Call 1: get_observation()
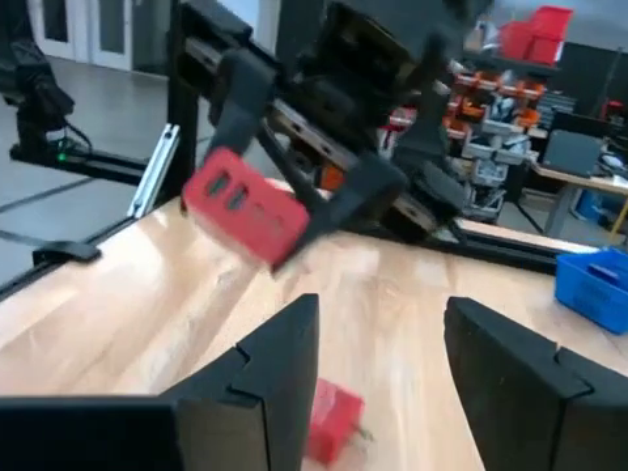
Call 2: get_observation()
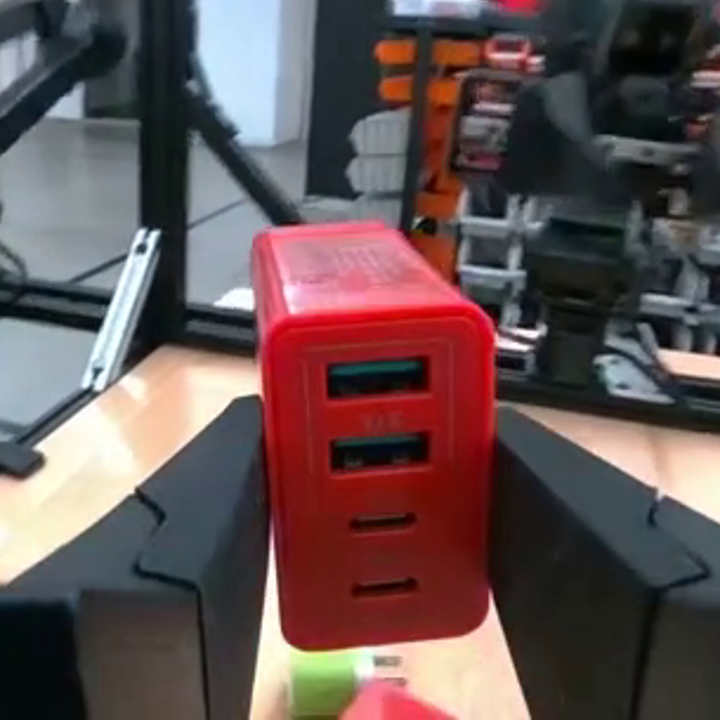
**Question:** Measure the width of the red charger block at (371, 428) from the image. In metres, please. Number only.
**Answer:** 0.027

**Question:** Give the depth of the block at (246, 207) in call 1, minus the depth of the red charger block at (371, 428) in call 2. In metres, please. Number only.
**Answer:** 0.080

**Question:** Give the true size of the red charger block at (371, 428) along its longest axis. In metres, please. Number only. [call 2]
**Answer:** 0.060

